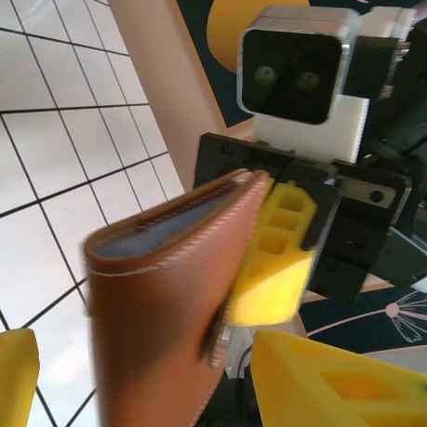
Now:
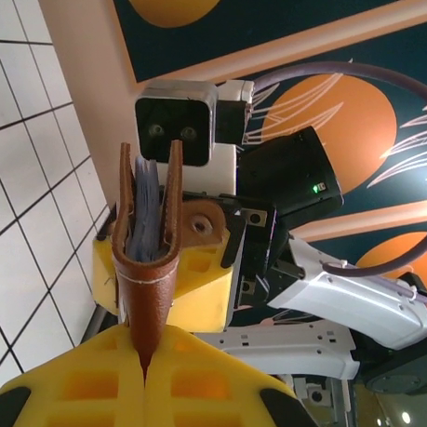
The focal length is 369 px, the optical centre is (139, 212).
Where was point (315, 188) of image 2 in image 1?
moved
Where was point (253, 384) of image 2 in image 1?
on the gripper
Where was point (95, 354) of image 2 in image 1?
on the gripper
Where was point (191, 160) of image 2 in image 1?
moved
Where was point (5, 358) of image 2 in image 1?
hidden
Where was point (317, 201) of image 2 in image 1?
moved
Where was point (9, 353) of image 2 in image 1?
hidden
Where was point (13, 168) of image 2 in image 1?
[116, 208]
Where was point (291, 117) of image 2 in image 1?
hidden
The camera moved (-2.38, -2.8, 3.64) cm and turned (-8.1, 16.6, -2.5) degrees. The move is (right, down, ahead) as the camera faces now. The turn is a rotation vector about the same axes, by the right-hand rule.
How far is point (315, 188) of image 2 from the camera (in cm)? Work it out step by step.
In image 1: it moved, so can't triangulate
Depth ≈ 26.1 cm
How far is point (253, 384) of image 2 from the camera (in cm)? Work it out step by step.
In image 1: it moves with the camera, so can't triangulate
Depth ≈ 6.5 cm
